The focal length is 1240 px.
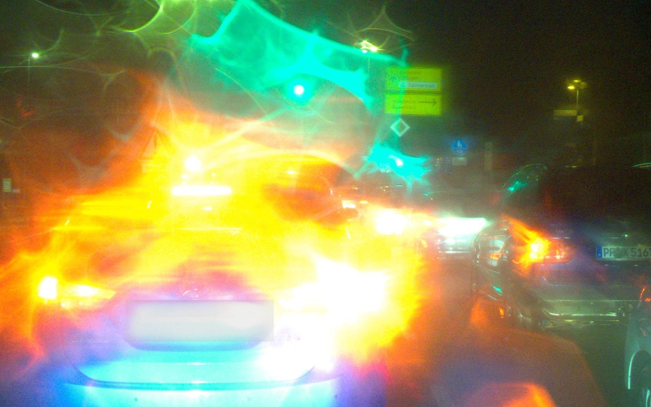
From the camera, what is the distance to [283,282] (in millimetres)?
5502

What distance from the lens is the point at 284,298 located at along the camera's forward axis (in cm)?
548

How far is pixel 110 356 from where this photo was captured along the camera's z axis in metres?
5.45

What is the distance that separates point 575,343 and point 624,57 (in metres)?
38.7

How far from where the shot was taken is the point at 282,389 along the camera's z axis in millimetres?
5438

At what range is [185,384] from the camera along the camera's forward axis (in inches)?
215

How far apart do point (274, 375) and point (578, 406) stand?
379cm

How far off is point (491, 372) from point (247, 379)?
533cm

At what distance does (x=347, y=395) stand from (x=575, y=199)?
5.59 metres

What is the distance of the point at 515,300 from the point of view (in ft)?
34.7

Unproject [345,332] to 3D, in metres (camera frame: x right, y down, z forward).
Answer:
(0.09, 0.57, 5.54)

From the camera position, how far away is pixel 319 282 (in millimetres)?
5567

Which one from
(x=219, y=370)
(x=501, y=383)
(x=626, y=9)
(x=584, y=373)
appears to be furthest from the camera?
(x=626, y=9)

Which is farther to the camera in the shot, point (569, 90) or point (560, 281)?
point (569, 90)

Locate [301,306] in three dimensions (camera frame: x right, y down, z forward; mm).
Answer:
(-108, 456, 5546)

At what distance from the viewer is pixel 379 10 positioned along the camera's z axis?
4935 centimetres

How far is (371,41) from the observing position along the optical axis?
49515 millimetres

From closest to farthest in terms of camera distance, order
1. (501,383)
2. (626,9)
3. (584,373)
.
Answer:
(501,383), (584,373), (626,9)

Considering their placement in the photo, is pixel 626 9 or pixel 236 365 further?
pixel 626 9

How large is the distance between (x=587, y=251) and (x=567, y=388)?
1.26 meters

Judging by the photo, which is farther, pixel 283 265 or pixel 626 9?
pixel 626 9

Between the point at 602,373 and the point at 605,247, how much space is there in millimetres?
1071

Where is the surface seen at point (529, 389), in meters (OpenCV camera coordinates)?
(1.56, 1.41, 9.47)
